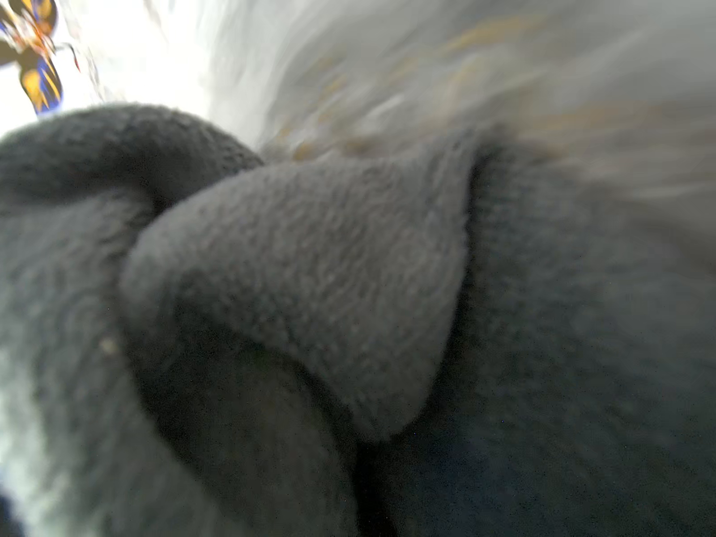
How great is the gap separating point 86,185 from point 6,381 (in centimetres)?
3.6

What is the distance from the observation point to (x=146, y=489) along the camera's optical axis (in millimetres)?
52

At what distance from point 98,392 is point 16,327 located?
0.060 ft

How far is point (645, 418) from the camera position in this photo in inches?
2.29

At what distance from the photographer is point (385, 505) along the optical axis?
71mm

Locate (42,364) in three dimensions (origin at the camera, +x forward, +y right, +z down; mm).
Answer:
(50, -57, 16)

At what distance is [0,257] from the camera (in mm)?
51

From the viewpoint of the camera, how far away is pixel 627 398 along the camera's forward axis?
0.059 meters

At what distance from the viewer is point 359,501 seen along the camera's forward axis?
0.236 ft

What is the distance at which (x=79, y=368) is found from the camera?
0.052m

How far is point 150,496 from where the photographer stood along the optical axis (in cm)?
5.2

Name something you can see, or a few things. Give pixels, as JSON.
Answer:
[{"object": "dark grey cloth", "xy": [289, 279]}]

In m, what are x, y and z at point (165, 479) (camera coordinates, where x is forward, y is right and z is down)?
(0.053, -0.036, 0.036)
